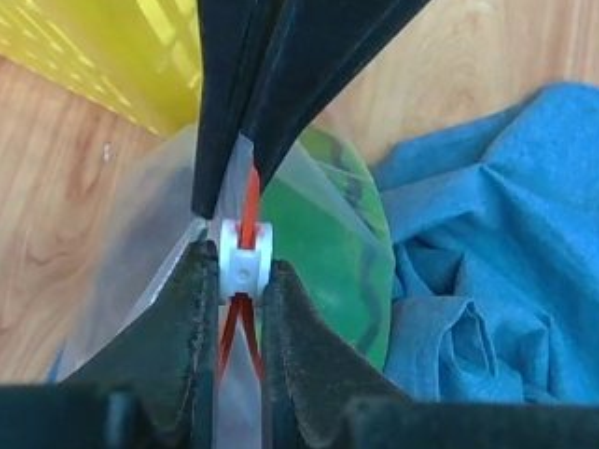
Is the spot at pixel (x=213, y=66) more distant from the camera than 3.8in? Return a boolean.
True
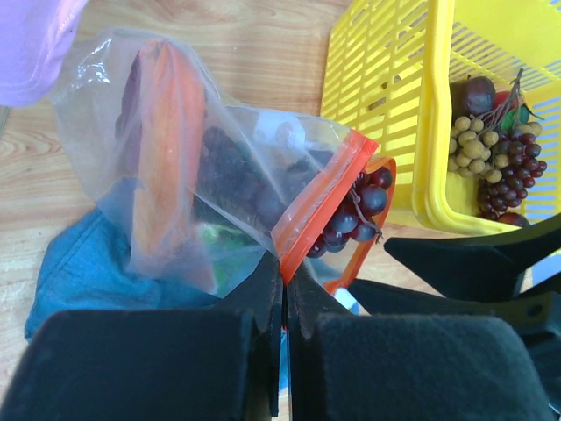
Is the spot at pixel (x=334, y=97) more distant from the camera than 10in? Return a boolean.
True
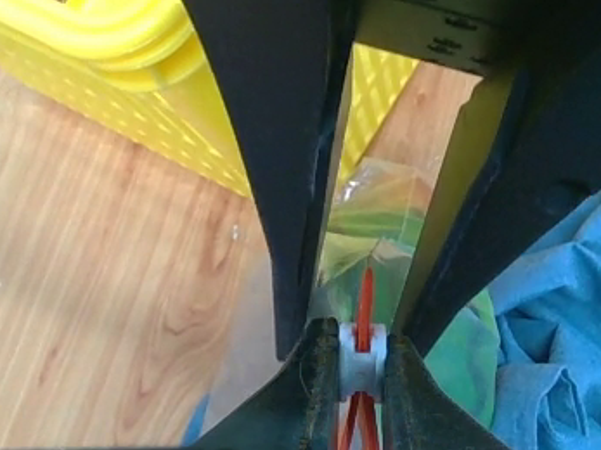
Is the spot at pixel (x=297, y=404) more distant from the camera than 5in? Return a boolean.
False
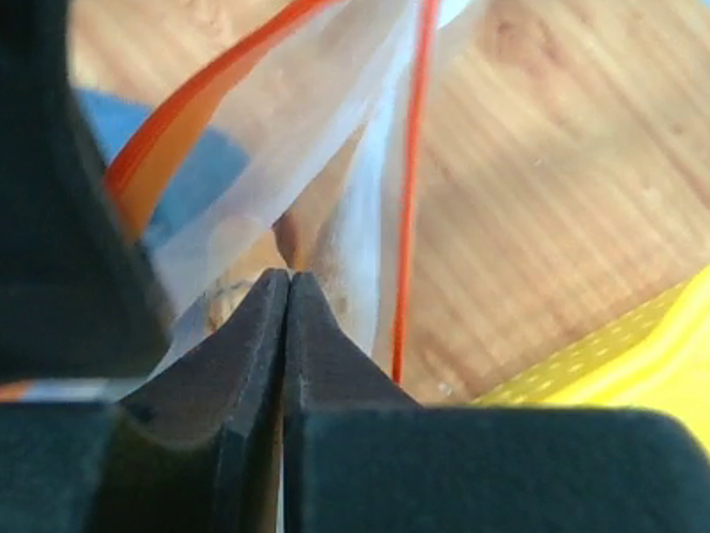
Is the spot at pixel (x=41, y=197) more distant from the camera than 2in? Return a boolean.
True
